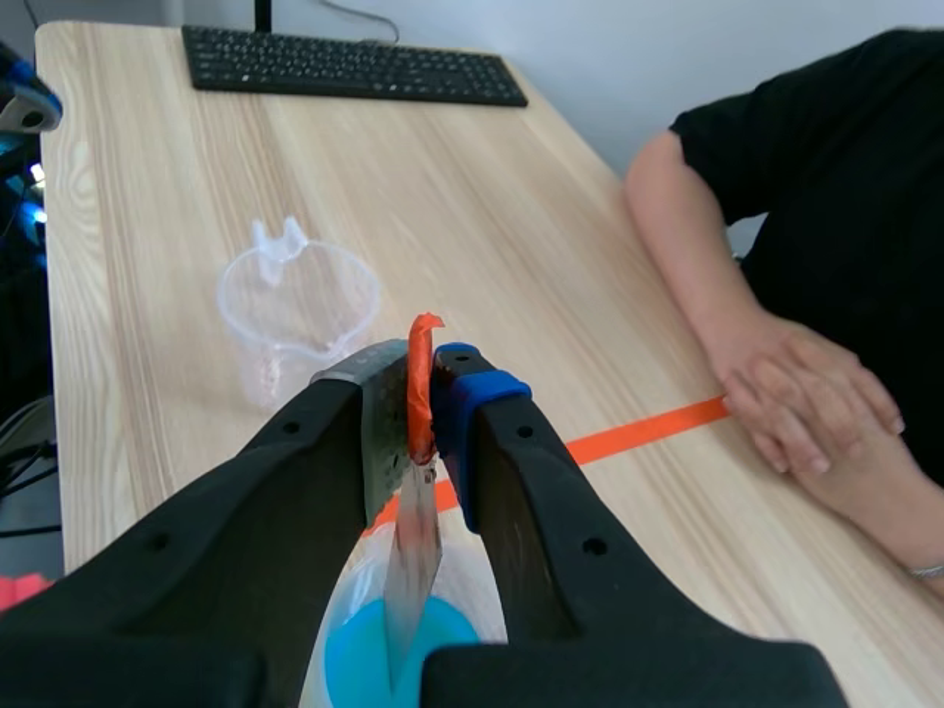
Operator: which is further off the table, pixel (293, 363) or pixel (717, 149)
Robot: Pixel (717, 149)
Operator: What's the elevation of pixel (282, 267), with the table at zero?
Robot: 6.9 cm
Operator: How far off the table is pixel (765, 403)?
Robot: 4.5 cm
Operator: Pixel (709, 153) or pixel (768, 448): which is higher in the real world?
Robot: Pixel (709, 153)
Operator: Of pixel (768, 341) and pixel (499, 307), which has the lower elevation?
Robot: Pixel (499, 307)
